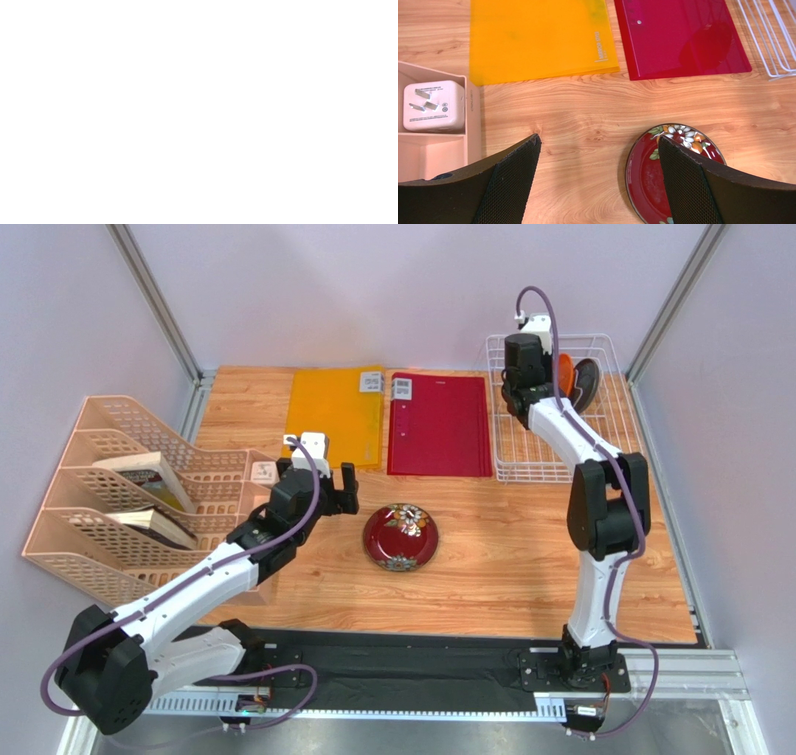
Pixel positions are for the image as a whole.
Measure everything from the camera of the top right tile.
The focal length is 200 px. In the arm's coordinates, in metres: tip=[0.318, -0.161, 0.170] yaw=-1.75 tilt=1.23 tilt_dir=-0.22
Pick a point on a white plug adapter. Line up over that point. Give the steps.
White plug adapter: at (431, 105)
Spot straight below the gripper: (587, 163)
Error right in the image ≈ -0.185 m
Error up in the image ≈ 0.053 m
Image right, in the arm's axes = (cos(yaw), sin(yaw)) = (cos(-1.75), sin(-1.75)) = (-0.178, -0.984)
Image up, in the arm's axes = (-sin(yaw), cos(yaw)) = (0.984, -0.178)
Move = error right × image right + error up × image up = -0.185 × (-0.178, -0.984) + 0.053 × (0.984, -0.178) = (0.085, 0.173) m
Goal = tip + move = (0.318, -0.161) + (0.085, 0.173) = (0.403, 0.012) m
Length of the move = √(0.085² + 0.173²) = 0.193 m
Already lined up (within 0.02 m)? 0.193 ≥ 0.02, so no
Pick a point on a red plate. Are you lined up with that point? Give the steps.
Red plate: at (645, 172)
Spot straight below the gripper: (587, 163)
Error right in the image ≈ 0.085 m
Error up in the image ≈ -0.012 m
Image right, in the arm's axes = (cos(yaw), sin(yaw)) = (cos(-1.75), sin(-1.75)) = (-0.178, -0.984)
Image up, in the arm's axes = (-sin(yaw), cos(yaw)) = (0.984, -0.178)
Move = error right × image right + error up × image up = 0.085 × (-0.178, -0.984) + (-0.012) × (0.984, -0.178) = (-0.027, -0.082) m
Goal = tip + move = (0.318, -0.161) + (-0.027, -0.082) = (0.291, -0.243) m
Length of the move = √((-0.027)² + (-0.082)²) = 0.086 m
Lined up (within 0.02 m)? 0.086 ≥ 0.02, so no
